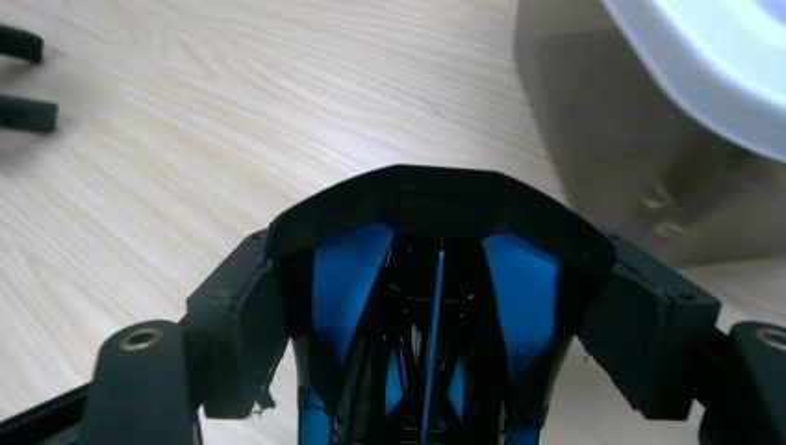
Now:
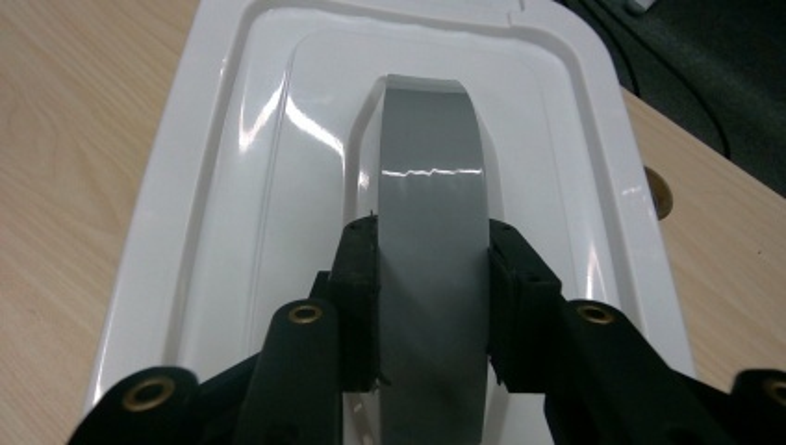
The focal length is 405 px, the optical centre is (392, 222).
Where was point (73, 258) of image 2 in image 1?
[185, 96]
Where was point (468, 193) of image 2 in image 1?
out of view
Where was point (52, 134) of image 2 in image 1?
[162, 32]
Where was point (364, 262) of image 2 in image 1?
on the gripper
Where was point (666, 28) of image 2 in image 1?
out of view
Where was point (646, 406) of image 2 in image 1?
on the gripper
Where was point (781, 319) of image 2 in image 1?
out of view
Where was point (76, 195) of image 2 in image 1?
[183, 61]
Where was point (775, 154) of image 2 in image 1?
out of view
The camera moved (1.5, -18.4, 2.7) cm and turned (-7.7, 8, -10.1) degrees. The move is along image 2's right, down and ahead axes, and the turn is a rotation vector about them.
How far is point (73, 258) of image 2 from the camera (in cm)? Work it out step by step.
Same point in image 1: (185, 96)
Lens distortion: small
With the camera's turn undone = (185, 96) rotated by (7.7, -8, 10.1) degrees = (127, -27)
Disparity in y = -27 - 258 = -285 px
Pixels from centre = -27 - 222 = -249 px
Depth = (focal length · move down - pixels from centre · move ahead) / disparity = (405 · (-18.4) - (-249) · 2.7) / (-285) = (-7452 - (-672.3)) / (-285) = -6779.7 / (-285) = 23.8 cm
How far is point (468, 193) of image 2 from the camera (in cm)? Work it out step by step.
Same point in image 1: out of view, so can't triangulate
Depth ≈ 9.1 cm
